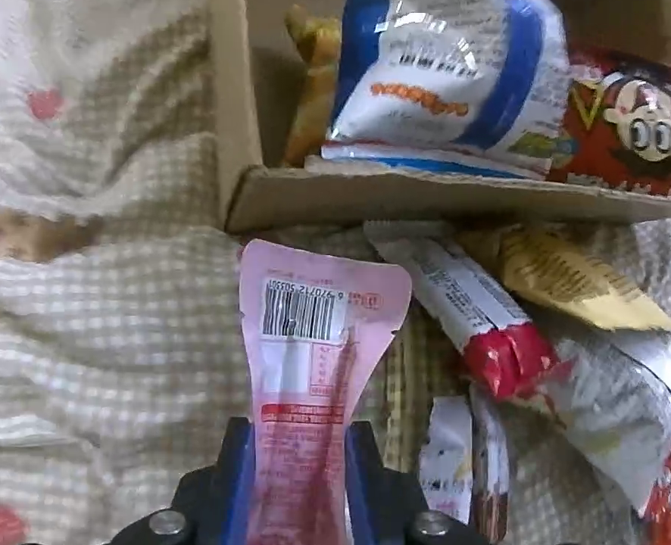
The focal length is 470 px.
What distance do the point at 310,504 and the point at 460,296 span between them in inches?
3.64

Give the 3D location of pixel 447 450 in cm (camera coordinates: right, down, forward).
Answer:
(4.4, 6.7, 16.5)

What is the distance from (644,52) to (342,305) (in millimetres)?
296

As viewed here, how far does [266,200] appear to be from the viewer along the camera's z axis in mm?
142

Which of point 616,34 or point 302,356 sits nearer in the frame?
point 302,356

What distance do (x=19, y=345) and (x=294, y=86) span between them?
17.2cm

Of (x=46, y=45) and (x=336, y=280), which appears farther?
(x=46, y=45)

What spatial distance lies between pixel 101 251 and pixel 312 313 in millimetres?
96

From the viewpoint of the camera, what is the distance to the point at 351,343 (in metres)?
0.13

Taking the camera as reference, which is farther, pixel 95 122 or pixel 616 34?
pixel 616 34

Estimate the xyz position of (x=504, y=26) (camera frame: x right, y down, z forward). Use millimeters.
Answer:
(51, -73, 118)

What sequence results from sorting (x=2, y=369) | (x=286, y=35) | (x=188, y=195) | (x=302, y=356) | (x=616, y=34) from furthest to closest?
(x=616, y=34), (x=286, y=35), (x=188, y=195), (x=2, y=369), (x=302, y=356)

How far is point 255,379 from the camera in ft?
0.39

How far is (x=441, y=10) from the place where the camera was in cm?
12.9

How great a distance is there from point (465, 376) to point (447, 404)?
0.68 inches

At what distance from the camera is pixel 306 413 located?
11.9cm

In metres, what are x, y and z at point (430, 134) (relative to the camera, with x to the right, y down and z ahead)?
(0.029, -0.042, 0.136)

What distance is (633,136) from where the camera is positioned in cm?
17.8

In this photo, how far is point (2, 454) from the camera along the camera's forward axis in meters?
0.14

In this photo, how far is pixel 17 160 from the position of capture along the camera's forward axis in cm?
17.6

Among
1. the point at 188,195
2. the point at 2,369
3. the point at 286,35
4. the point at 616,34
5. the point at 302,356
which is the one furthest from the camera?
the point at 616,34

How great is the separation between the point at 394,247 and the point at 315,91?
0.07 metres

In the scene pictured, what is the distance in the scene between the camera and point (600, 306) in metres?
0.15
